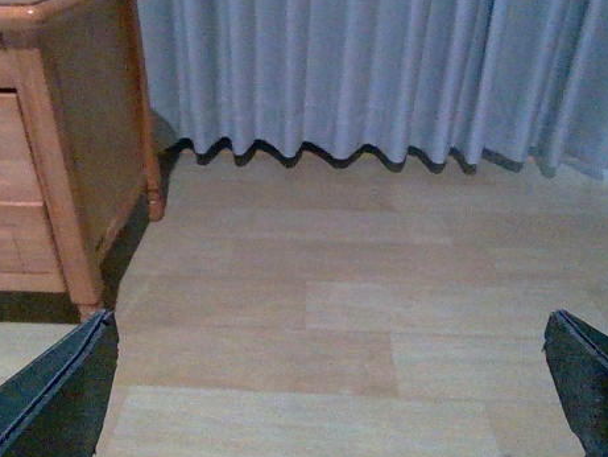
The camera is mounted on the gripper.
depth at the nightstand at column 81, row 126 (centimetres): 67.9
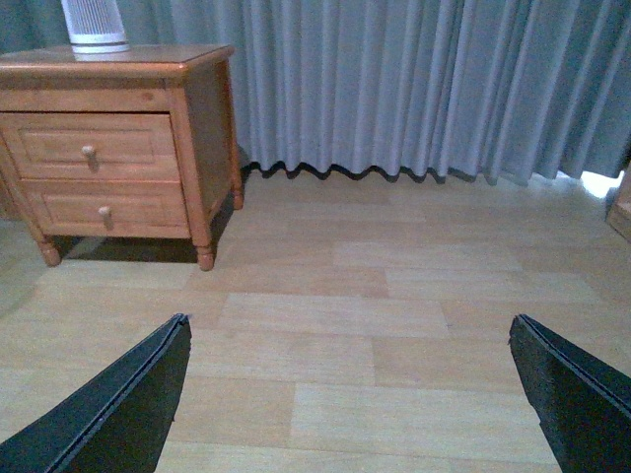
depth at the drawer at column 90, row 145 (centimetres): 84.6
